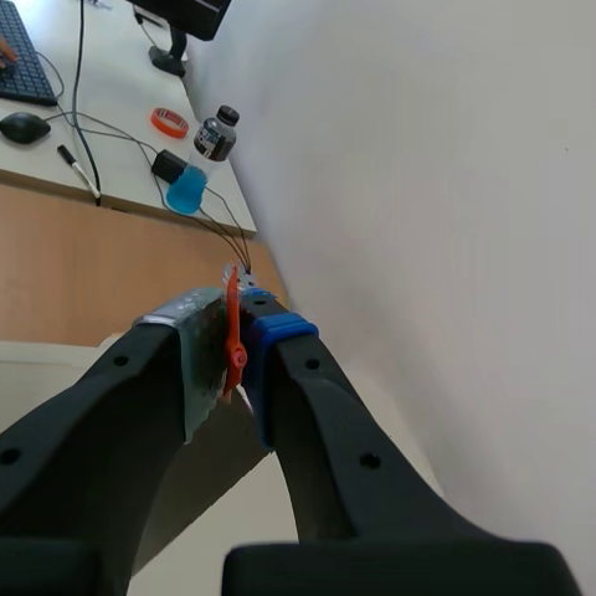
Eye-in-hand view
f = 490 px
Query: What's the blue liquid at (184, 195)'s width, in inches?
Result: 2.4 inches.
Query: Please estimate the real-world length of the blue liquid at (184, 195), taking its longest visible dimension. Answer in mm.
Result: 92 millimetres.
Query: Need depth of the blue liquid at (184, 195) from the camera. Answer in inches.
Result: 37.6 inches.
